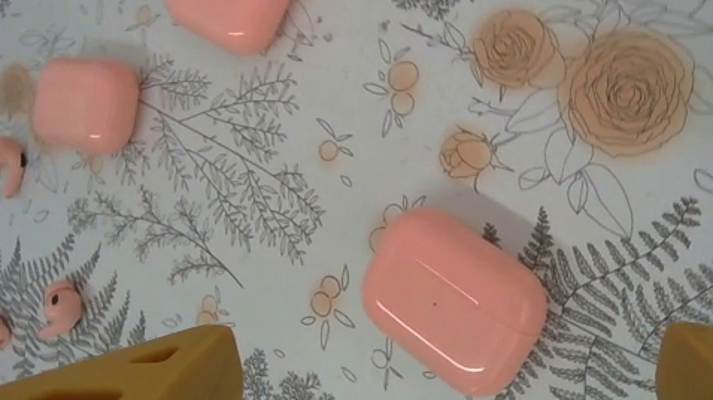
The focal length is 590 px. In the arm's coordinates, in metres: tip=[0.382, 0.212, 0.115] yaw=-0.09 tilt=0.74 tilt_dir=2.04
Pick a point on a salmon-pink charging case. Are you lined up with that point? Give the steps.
Salmon-pink charging case: at (446, 294)
Where the gripper would land, going straight down: (589, 291)
Gap right in the picture ≈ -0.038 m
Gap up in the picture ≈ 0.001 m
Picture right, in the arm's axes = (cos(yaw), sin(yaw)) = (cos(-0.09), sin(-0.09)) = (0.996, -0.090)
Picture up, in the arm's axes = (-sin(yaw), cos(yaw)) = (0.090, 0.996)
Move = gap right · picture right + gap up · picture up = -0.038 · (0.996, -0.090) + 0.001 · (0.090, 0.996) = (-0.038, 0.004) m
Goal = tip + move = (0.382, 0.212) + (-0.038, 0.004) = (0.344, 0.216) m
Distance to move = √((-0.038)² + 0.004²) = 0.038 m
Lined up (within 0.02 m)? 0.038 ≥ 0.02, so no
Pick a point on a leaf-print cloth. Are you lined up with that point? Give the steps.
Leaf-print cloth: at (604, 23)
Where the gripper would land, going straight down: (589, 291)
Gap right in the picture ≈ 0.009 m
Gap up in the picture ≈ 0.084 m
Picture right, in the arm's axes = (cos(yaw), sin(yaw)) = (cos(-0.09), sin(-0.09)) = (0.996, -0.090)
Picture up, in the arm's axes = (-sin(yaw), cos(yaw)) = (0.090, 0.996)
Move = gap right · picture right + gap up · picture up = 0.009 · (0.996, -0.090) + 0.084 · (0.090, 0.996) = (0.017, 0.083) m
Goal = tip + move = (0.382, 0.212) + (0.017, 0.083) = (0.399, 0.295) m
Distance to move = √(0.017² + 0.083²) = 0.085 m
Lined up (within 0.02 m)? 0.085 ≥ 0.02, so no
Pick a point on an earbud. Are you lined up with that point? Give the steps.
Earbud: at (5, 152)
Where the gripper would land, going straight down: (589, 291)
Gap right in the picture ≈ -0.302 m
Gap up in the picture ≈ 0.061 m
Picture right, in the arm's axes = (cos(yaw), sin(yaw)) = (cos(-0.09), sin(-0.09)) = (0.996, -0.090)
Picture up, in the arm's axes = (-sin(yaw), cos(yaw)) = (0.090, 0.996)
Move = gap right · picture right + gap up · picture up = -0.302 · (0.996, -0.090) + 0.061 · (0.090, 0.996) = (-0.295, 0.088) m
Goal = tip + move = (0.382, 0.212) + (-0.295, 0.088) = (0.087, 0.300) m
Distance to move = √((-0.295)² + 0.088²) = 0.308 m
Lined up (within 0.02 m)? 0.308 ≥ 0.02, so no
